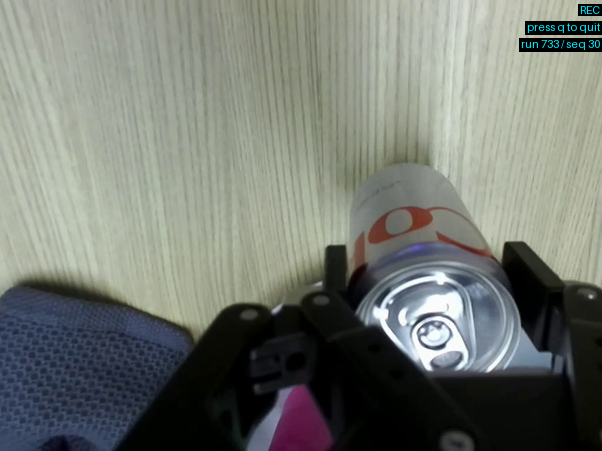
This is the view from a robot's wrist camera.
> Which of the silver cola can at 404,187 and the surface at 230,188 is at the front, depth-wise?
The silver cola can at 404,187.
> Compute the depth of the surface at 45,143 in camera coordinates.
About 27.5 cm.
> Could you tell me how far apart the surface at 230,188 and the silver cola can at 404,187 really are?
About 12.2 cm.
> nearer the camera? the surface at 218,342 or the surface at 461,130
The surface at 218,342.
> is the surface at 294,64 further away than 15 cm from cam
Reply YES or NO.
YES.
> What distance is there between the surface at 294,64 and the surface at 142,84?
About 8.3 cm.
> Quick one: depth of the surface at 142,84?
About 25.8 cm.
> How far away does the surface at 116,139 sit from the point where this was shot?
About 27.2 cm.
